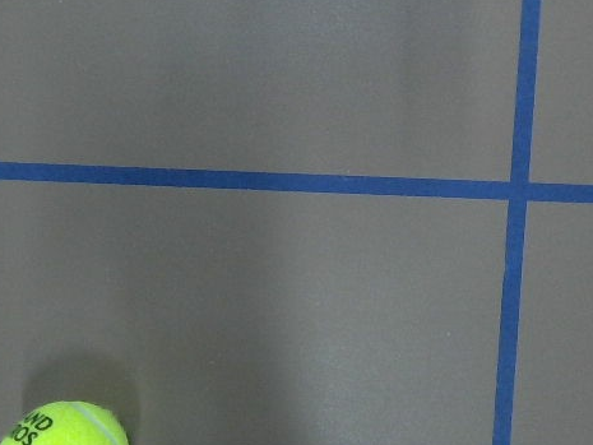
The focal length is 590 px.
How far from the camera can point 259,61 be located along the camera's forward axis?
326 mm

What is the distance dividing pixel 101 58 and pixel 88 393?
19.3 cm

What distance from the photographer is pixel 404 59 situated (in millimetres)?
323

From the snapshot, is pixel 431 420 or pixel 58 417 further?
pixel 431 420

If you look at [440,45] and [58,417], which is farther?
[440,45]

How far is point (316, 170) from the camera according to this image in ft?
1.081

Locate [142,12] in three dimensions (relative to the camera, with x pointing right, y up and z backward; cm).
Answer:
(-8.6, 11.7, -32.5)

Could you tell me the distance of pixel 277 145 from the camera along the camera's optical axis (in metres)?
0.329

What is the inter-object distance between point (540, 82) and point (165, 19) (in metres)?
0.209

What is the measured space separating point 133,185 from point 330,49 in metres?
0.135

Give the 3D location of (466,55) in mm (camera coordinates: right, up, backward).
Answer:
(93, 92, -322)

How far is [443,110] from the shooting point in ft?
1.066

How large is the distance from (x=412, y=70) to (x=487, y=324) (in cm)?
14.8

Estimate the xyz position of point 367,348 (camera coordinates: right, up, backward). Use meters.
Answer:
(0.041, -0.072, -0.336)

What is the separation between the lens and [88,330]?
34.0 centimetres

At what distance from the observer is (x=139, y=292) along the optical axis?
1.108ft

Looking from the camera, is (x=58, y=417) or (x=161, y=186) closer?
(x=58, y=417)

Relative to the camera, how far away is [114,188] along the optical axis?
33.3 cm

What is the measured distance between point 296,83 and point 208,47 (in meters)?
0.053

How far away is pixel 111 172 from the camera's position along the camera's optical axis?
33.3 centimetres

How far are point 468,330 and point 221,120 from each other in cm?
18.3
